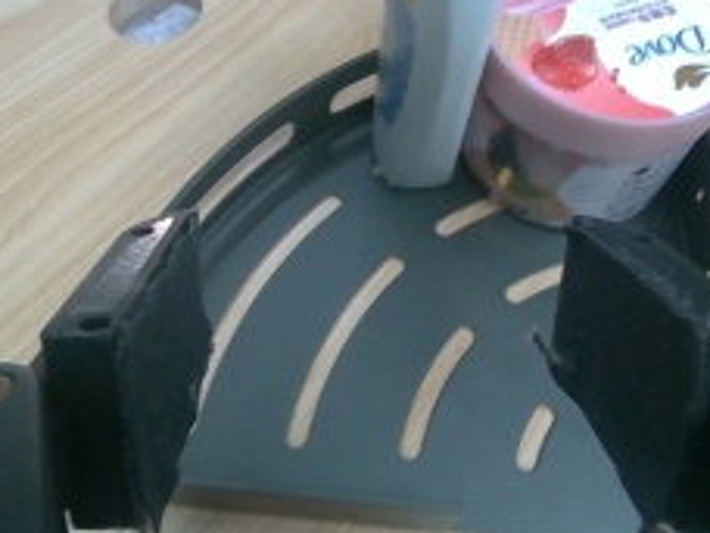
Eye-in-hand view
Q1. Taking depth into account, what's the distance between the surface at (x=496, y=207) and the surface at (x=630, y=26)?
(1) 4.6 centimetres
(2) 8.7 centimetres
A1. 2

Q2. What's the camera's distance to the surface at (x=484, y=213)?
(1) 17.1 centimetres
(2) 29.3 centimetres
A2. 2

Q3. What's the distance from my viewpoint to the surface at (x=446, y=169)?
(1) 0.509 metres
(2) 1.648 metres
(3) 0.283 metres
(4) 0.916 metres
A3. 3

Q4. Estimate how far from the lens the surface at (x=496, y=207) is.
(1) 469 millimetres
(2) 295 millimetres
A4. 2

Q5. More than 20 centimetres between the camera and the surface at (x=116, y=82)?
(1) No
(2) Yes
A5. 2

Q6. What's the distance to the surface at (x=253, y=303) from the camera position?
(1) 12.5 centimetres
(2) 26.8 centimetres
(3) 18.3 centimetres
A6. 2

